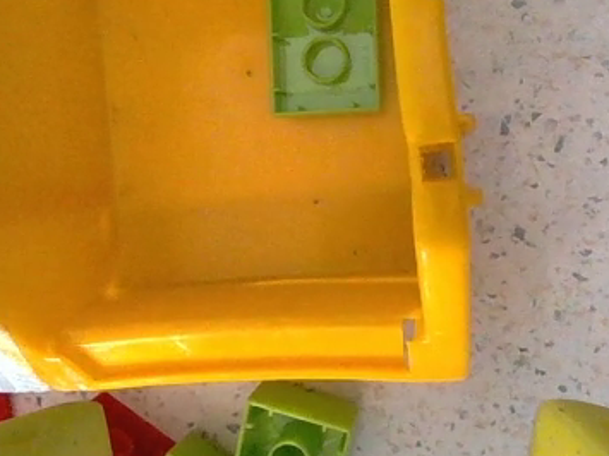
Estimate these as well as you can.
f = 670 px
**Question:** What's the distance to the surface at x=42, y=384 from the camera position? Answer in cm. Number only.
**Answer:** 19.6

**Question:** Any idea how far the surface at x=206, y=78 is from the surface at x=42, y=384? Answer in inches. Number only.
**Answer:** 4.1

